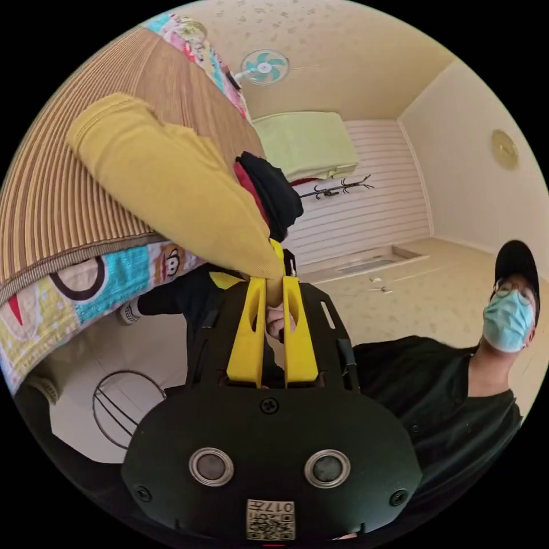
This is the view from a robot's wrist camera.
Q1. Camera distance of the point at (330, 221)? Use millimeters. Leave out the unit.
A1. 2541

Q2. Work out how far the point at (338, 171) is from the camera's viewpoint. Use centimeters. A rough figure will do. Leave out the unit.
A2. 205

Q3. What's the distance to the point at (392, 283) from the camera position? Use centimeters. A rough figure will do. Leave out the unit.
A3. 134

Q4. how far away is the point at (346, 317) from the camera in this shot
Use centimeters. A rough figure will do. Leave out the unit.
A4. 116

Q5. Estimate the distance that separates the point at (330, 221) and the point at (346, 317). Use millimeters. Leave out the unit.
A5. 1912

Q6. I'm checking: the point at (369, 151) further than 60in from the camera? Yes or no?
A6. yes

